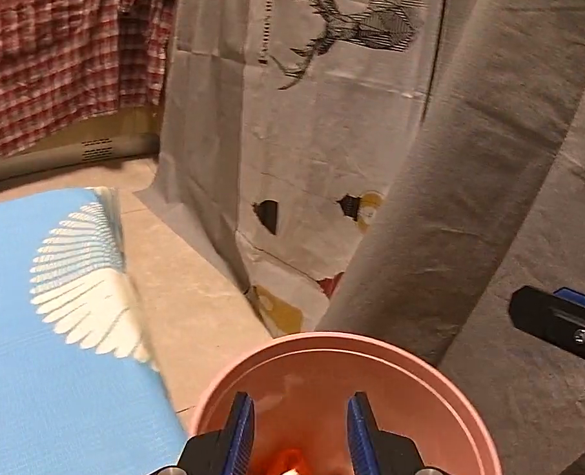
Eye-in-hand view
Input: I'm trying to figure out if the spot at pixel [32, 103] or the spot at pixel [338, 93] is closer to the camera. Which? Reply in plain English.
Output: Looking at the spot at pixel [32, 103] and the spot at pixel [338, 93], the camera sits closer to the spot at pixel [338, 93].
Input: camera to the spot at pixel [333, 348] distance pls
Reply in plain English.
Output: From the viewpoint of this photo, the spot at pixel [333, 348] is 35.1 cm away.
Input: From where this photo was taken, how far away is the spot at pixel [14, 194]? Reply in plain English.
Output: The photo places the spot at pixel [14, 194] at a depth of 95.1 cm.
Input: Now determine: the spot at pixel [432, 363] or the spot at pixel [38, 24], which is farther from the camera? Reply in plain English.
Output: When the spot at pixel [432, 363] and the spot at pixel [38, 24] are compared by camera distance, the farther is the spot at pixel [38, 24].
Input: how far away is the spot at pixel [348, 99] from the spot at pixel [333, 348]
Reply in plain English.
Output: A straight line from the spot at pixel [333, 348] to the spot at pixel [348, 99] would be 28.5 cm long.
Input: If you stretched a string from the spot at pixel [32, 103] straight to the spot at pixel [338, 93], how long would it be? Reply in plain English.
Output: The distance from the spot at pixel [32, 103] to the spot at pixel [338, 93] is 89.3 cm.
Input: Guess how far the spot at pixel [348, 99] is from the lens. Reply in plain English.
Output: Looking through the camera, the spot at pixel [348, 99] is about 45.1 cm away.
